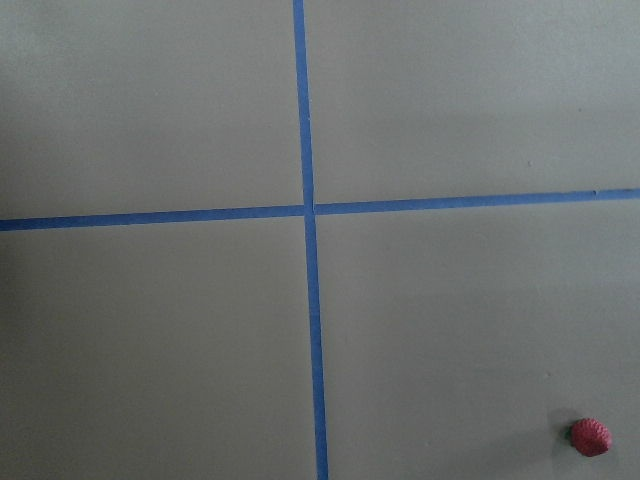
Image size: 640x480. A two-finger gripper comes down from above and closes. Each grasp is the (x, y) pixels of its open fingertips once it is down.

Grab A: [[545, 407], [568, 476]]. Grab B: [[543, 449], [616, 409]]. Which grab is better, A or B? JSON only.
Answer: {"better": "B", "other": "misses"}

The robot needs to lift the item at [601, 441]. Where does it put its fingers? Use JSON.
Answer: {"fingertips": [[570, 398], [592, 468]]}

